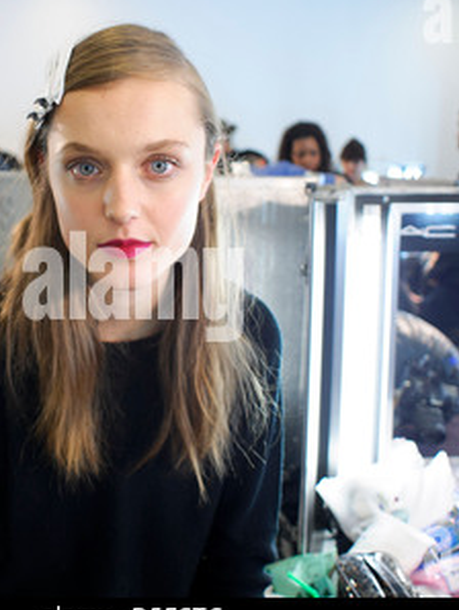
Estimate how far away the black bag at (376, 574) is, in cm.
129.0
